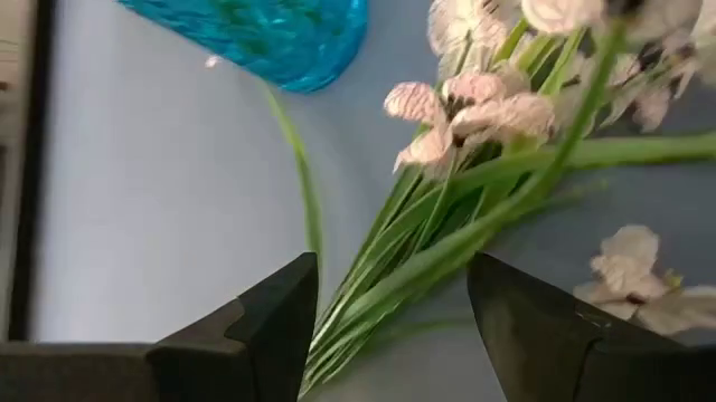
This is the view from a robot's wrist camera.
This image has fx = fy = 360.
Q1. Find the distance between the point at 314,29 and the camera.
A1. Roughly 141 mm

Q2. How much is the distance from the point at 591,98 to the point at 241,38?
A2. Roughly 119 mm

Q3. Tell me if the point at 641,158 is nearer to the camera than 170 mm.
A3. Yes

